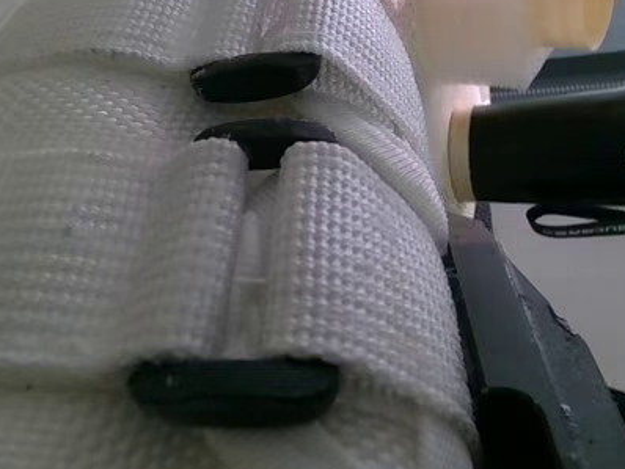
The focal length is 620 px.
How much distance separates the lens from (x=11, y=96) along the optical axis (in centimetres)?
7.1

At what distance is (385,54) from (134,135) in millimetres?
33

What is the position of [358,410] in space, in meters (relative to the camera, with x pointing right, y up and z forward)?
(0.005, -0.018, 0.065)

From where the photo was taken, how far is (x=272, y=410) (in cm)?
6.4

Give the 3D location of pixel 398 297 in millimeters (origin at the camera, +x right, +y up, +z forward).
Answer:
(8, -6, 62)

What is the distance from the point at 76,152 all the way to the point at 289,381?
3.3cm

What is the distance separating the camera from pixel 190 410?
0.212 ft

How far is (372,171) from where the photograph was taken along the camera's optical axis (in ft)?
0.220

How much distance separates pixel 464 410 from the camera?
2.49 inches

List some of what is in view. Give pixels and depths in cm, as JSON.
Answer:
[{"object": "strapped sandal", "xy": [127, 196], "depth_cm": 6.4}]

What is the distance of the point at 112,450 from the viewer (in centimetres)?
6.8

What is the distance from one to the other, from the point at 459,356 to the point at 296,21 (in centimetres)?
4.4

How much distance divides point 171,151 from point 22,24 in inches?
1.26

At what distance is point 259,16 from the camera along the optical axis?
78 mm

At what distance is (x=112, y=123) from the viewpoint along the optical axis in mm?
68
